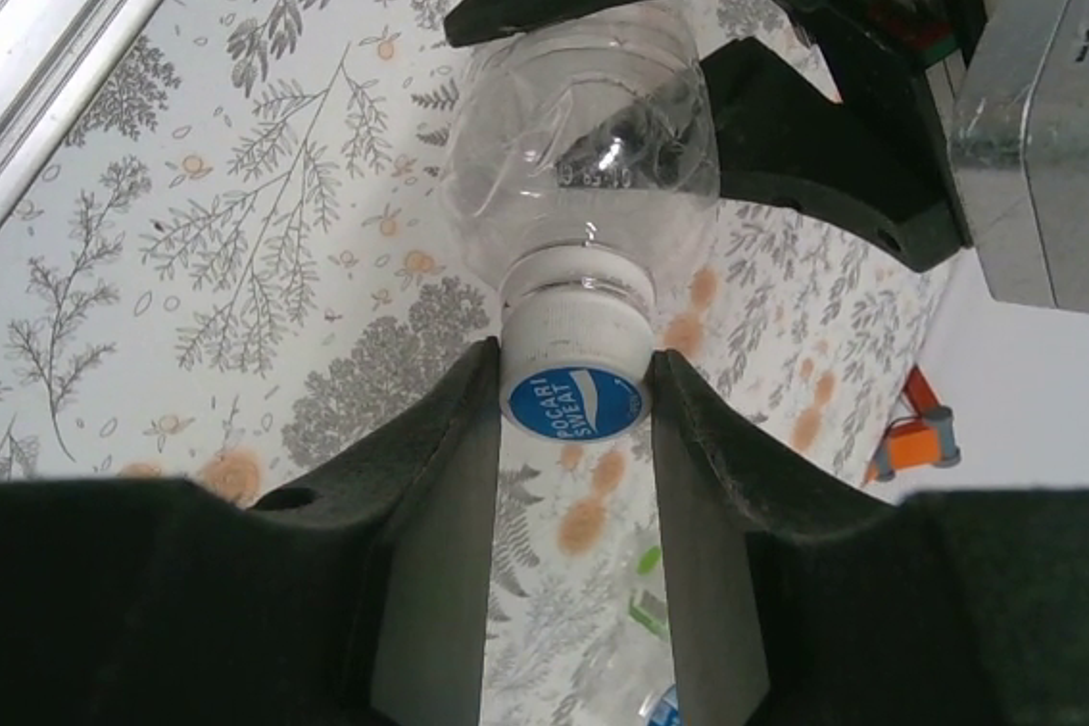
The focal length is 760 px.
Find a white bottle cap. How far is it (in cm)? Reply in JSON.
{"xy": [577, 331], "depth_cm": 13.6}
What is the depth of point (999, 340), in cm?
76.7
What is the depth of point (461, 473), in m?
0.098
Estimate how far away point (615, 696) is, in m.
0.562
